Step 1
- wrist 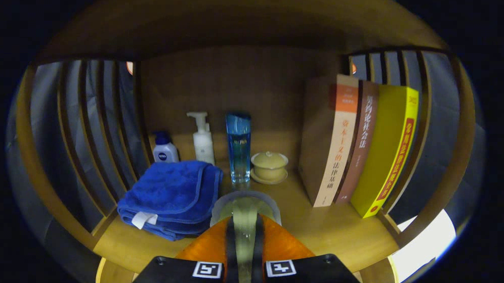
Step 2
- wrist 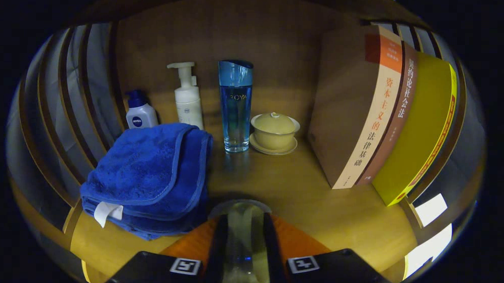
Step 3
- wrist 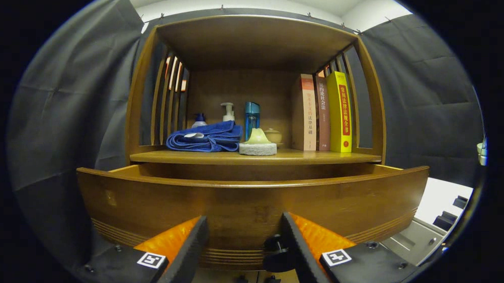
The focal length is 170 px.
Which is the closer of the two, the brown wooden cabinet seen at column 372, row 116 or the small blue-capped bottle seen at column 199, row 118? The brown wooden cabinet.
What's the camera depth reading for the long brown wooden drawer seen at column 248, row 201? 139 mm.
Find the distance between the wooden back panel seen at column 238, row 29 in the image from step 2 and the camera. 237 mm.
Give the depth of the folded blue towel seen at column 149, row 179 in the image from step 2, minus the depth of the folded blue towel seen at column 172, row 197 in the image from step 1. -84 mm.
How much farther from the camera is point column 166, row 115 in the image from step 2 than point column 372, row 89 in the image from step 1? 111 mm.
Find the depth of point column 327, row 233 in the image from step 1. 223 mm.
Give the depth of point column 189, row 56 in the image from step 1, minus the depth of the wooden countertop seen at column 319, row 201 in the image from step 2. 133 mm.
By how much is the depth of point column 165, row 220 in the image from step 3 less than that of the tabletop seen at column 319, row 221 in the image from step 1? 121 mm.
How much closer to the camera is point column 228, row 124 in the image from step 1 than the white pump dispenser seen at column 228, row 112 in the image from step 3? 276 mm.
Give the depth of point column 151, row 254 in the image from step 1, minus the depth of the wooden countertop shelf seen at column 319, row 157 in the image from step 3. -133 mm.
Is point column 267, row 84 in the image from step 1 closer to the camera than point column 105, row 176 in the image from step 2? No.
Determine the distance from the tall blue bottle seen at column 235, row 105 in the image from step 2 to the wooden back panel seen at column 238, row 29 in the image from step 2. 172 mm.
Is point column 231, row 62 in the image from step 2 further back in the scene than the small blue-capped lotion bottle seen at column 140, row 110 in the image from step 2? No.
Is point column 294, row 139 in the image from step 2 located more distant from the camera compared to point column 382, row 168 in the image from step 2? Yes.
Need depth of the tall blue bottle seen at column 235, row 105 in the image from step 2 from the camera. 263 mm.
